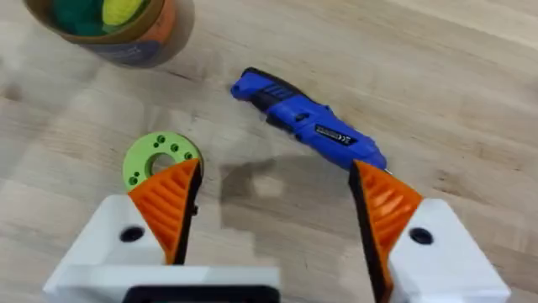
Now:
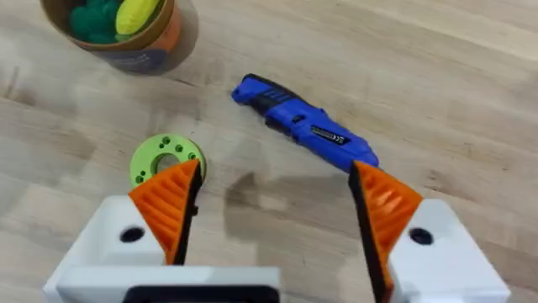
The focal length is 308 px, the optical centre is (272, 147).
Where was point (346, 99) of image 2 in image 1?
[352, 95]
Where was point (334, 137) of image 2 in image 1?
[340, 137]
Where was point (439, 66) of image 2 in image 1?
[451, 59]
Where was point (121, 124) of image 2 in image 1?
[113, 121]
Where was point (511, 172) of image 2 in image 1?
[524, 172]
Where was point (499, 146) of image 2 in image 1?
[513, 145]
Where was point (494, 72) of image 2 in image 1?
[510, 66]
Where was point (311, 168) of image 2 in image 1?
[314, 168]
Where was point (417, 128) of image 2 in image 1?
[426, 126]
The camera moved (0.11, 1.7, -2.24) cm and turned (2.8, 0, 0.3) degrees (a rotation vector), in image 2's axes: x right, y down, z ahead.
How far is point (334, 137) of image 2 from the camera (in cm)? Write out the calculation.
Match in image 1: (340, 137)
Lens distortion: small
Corrected for the turn = (340, 137) rotated by (-2.8, 0, -0.3) degrees = (340, 152)
Shift in y = 152 - 137 = 15 px
Pixels from centre = 152 - 147 = 5 px
Depth = (focal length * move down - pixels from centre * move ahead) / shift = (308 * 1.7 - 5 * (-2.24)) / 15 = (523.6 - (-11.2)) / 15 = 534.8 / 15 = 35.7 cm
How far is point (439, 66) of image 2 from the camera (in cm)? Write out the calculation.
Match in image 1: (451, 59)
Lens distortion: small
Corrected for the turn = (451, 59) rotated by (-2.8, 0, -0.3) degrees = (448, 74)
Shift in x = 448 - 439 = 9 px, too small to triangulate
Estimated depth: about 43.9 cm
